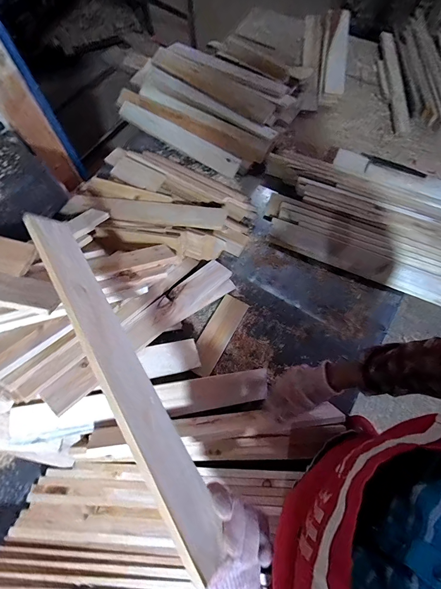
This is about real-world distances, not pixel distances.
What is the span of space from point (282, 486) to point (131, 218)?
2.299 feet

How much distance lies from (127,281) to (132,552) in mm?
492

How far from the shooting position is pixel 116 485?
58.6 centimetres

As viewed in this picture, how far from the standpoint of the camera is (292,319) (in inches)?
30.81

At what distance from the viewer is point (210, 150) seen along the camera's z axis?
38.46 inches

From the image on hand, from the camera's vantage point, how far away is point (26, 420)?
21.40 inches

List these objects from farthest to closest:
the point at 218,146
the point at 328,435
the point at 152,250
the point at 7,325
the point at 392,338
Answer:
the point at 392,338 > the point at 218,146 > the point at 152,250 > the point at 328,435 > the point at 7,325

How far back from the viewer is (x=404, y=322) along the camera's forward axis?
1.414 m

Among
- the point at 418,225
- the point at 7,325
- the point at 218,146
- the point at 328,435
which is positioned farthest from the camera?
the point at 218,146

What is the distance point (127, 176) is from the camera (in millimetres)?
905

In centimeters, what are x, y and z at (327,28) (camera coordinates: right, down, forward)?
(41.7, -103.7, 119.2)

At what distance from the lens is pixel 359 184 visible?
0.857 m

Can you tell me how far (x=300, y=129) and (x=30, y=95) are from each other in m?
0.782

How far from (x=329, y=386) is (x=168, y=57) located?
1.194 m

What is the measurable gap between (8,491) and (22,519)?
11.1cm

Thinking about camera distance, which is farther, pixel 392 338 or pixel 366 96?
pixel 392 338

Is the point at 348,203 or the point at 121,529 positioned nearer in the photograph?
the point at 121,529

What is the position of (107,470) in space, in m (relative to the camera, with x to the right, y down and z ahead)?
(-0.222, 0.345, 0.598)

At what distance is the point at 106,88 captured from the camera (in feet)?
6.824

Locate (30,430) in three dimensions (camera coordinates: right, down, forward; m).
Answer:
(-0.338, 0.242, 0.545)

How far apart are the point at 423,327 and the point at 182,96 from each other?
1387 millimetres

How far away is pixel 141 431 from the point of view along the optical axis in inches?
14.58
